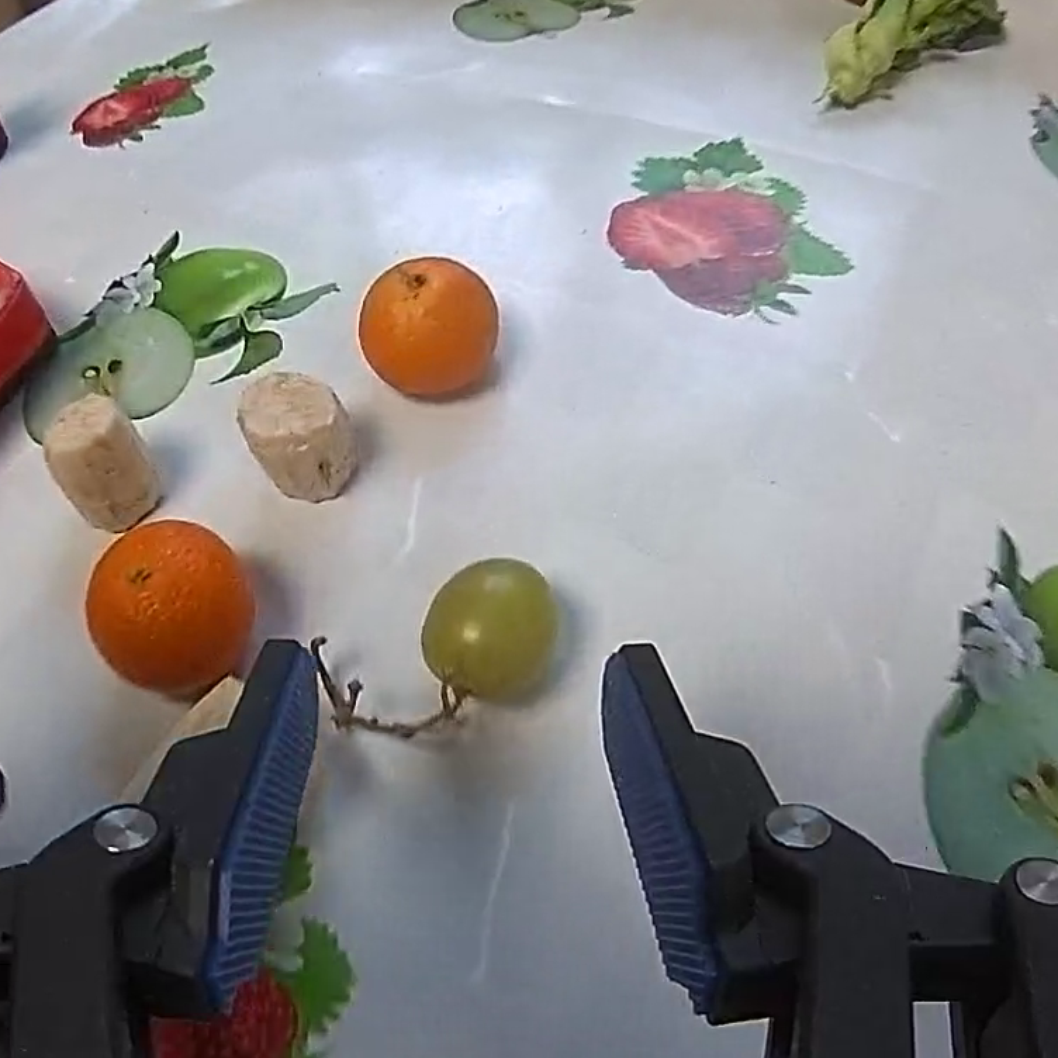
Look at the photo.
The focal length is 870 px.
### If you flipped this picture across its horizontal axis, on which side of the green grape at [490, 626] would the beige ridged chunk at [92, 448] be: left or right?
left

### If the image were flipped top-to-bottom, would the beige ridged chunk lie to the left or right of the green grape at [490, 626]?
left

